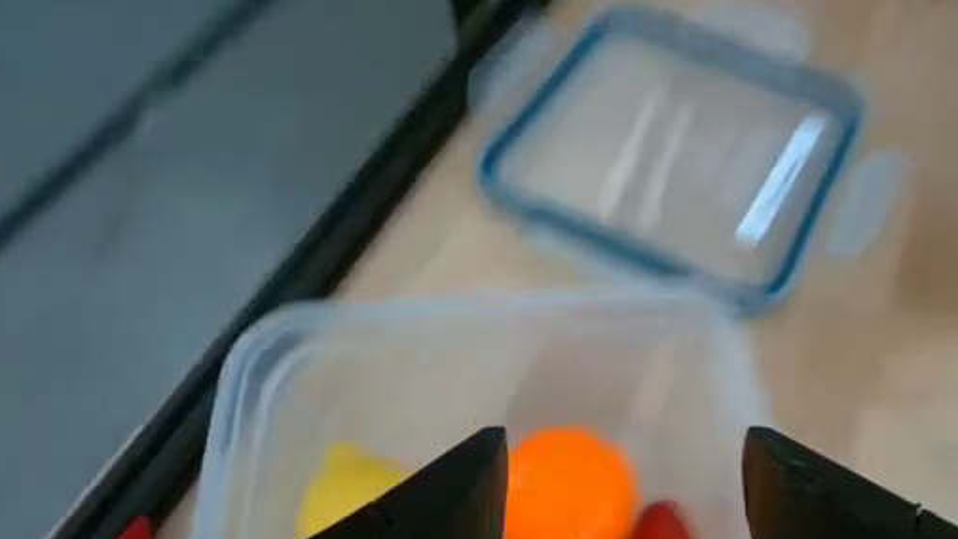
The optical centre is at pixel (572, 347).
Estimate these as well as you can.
Where does the orange ridged toy lie, in inches, relative to the point between the gripper's closed fingertips? Use camera axes x right, y down, z forward. (-0.4, 1.2, 3.9)
